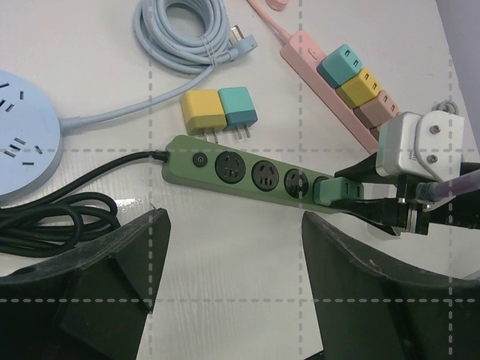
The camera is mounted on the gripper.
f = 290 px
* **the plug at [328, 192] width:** 2.5cm
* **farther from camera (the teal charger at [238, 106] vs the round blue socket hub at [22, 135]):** the teal charger
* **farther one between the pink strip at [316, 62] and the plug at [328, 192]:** the pink strip
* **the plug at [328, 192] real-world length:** 5.8cm
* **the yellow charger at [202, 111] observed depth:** 31.9cm
